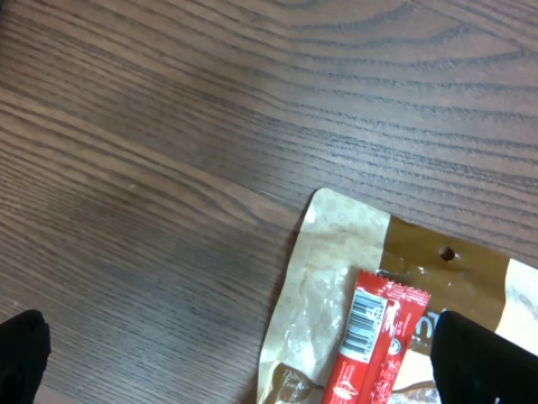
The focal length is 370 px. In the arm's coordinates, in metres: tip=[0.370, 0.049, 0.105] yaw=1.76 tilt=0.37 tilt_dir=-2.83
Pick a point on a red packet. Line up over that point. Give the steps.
Red packet: at (387, 303)
Going straight down, the gripper lands at: (243, 244)
Gap right in the image ≈ 0.069 m
Gap up in the image ≈ -0.019 m
Image right, in the arm's axes = (cos(yaw), sin(yaw)) = (cos(1.76), sin(1.76)) = (-0.188, 0.982)
Image up, in the arm's axes = (-sin(yaw), cos(yaw)) = (-0.982, -0.188)
Move = gap right * image right + gap up * image up = 0.069 * (-0.188, 0.982) + (-0.019) * (-0.982, -0.188) = (0.006, 0.071) m
Goal = tip + move = (0.370, 0.049) + (0.006, 0.071) = (0.376, 0.120) m
Length of the move = sqrt(0.006^2 + 0.071^2) = 0.071 m
Lined up before the move (within 0.02 m)? 0.071 >= 0.02, so no
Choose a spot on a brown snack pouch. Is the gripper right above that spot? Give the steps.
Brown snack pouch: at (482, 285)
Going straight down, the gripper lands at: (243, 244)
Gap right in the image ≈ 0.126 m
Gap up in the image ≈ -0.016 m
Image right, in the arm's axes = (cos(yaw), sin(yaw)) = (cos(1.76), sin(1.76)) = (-0.188, 0.982)
Image up, in the arm's axes = (-sin(yaw), cos(yaw)) = (-0.982, -0.188)
Move = gap right * image right + gap up * image up = 0.126 * (-0.188, 0.982) + (-0.016) * (-0.982, -0.188) = (-0.008, 0.127) m
Goal = tip + move = (0.370, 0.049) + (-0.008, 0.127) = (0.362, 0.176) m
Length of the move = sqrt((-0.008)^2 + 0.127^2) = 0.127 m
Lined up (within 0.02 m)? 0.127 >= 0.02, so no
